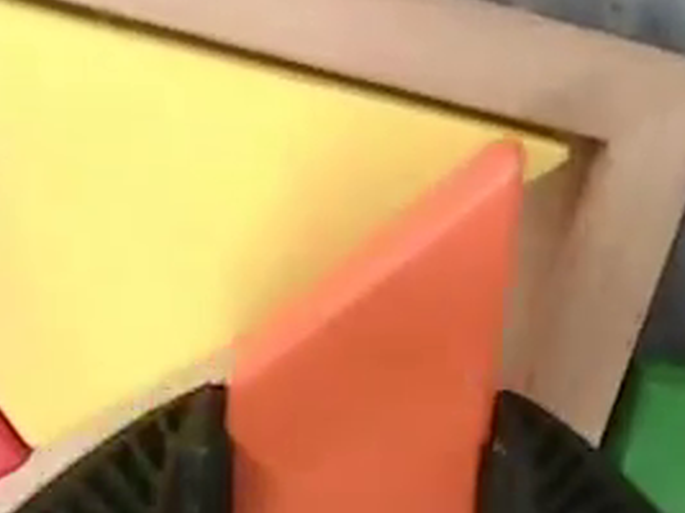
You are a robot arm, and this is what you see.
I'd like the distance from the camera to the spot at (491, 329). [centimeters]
10.9 centimetres
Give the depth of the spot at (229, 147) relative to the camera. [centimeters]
12.2 centimetres
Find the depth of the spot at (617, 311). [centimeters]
12.8 centimetres
